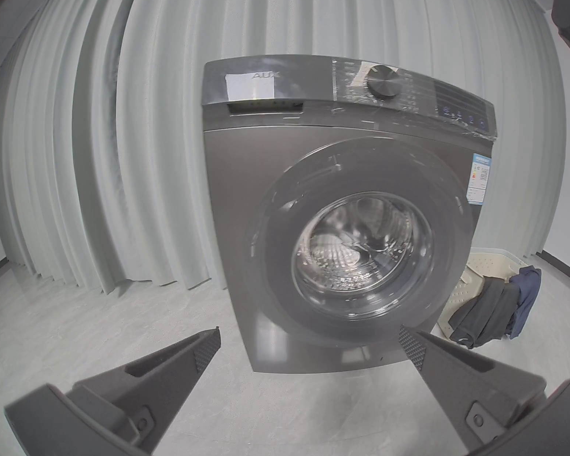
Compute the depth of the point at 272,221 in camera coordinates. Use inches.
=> 12.4 in.
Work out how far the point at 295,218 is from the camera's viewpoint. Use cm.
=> 31.8 cm.
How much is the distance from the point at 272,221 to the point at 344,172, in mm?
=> 138 mm.
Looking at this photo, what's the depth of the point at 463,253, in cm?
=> 30.0 cm.
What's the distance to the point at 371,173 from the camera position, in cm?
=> 28.0 cm.
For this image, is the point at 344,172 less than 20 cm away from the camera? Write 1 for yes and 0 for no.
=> 0
